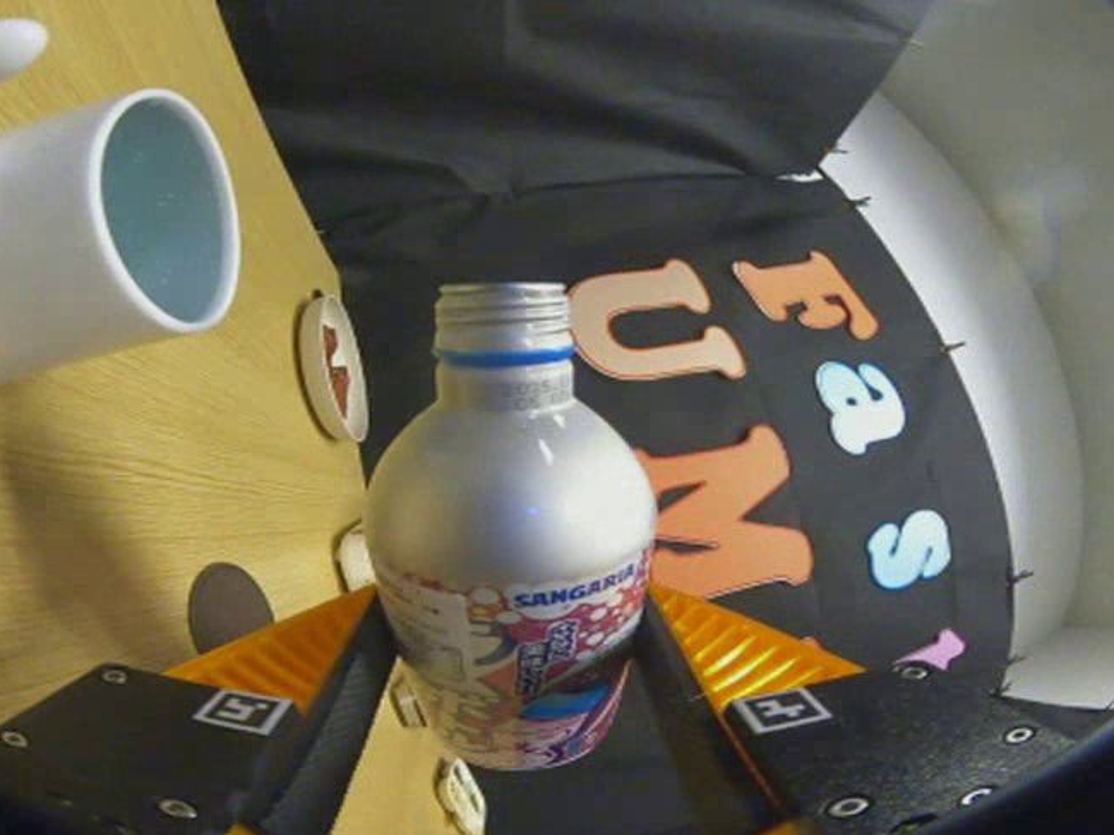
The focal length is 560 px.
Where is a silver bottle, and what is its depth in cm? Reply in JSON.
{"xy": [511, 506], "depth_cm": 9.9}
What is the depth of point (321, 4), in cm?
52.6
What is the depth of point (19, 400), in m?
0.163
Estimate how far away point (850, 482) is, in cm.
84.6
